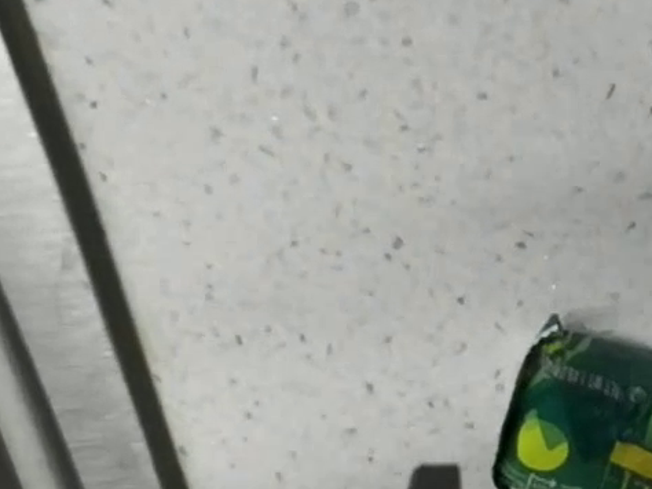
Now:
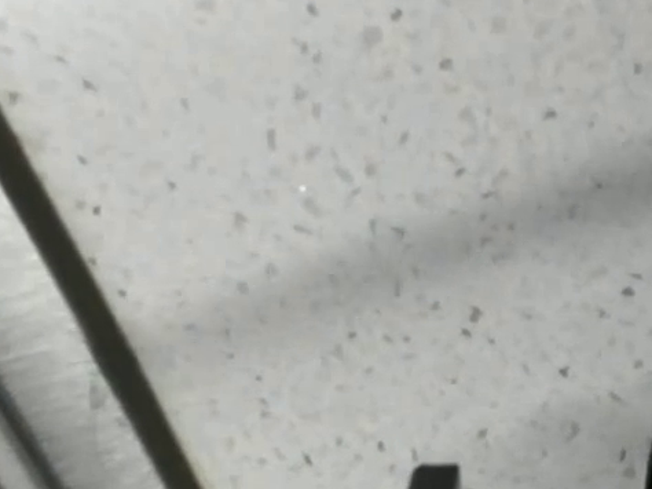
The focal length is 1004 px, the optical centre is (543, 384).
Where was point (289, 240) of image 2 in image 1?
[254, 157]
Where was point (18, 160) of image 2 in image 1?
[32, 51]
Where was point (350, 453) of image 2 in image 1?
[275, 340]
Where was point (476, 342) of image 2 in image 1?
[394, 265]
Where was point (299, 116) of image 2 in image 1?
[280, 60]
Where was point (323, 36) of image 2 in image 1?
[312, 1]
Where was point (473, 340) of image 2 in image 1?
[392, 264]
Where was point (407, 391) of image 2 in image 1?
[332, 296]
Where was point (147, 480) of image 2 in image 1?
[99, 336]
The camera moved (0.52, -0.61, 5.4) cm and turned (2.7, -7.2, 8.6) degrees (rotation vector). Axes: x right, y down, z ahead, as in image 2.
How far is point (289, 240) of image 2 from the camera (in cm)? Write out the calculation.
In image 1: (254, 157)
Lens distortion: small
Corrected for the turn = (254, 157) rotated by (-2.7, 7.2, -8.6) degrees = (362, 247)
Shift in x = 362 - 289 = 73 px
Pixels from centre = 362 - 543 = -181 px
Depth = (focal length * move right - pixels from centre * move ahead) / shift = (1004 * 0.52 - (-181) * 5.4) / 73 = (522.08 - (-977.4)) / 73 = 1499.48 / 73 = 20.5 cm
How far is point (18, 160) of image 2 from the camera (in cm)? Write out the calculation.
In image 1: (32, 51)
Lens distortion: small
Corrected for the turn = (32, 51) rotated by (-2.7, 7.2, -8.6) degrees = (150, 185)
Shift in x = 150 - 18 = 132 px
Pixels from centre = 150 - 543 = -393 px
Depth = (focal length * move right - pixels from centre * move ahead) / shift = (1004 * 0.52 - (-393) * 5.4) / 132 = (522.08 - (-2122.2)) / 132 = 2644.28 / 132 = 20.0 cm
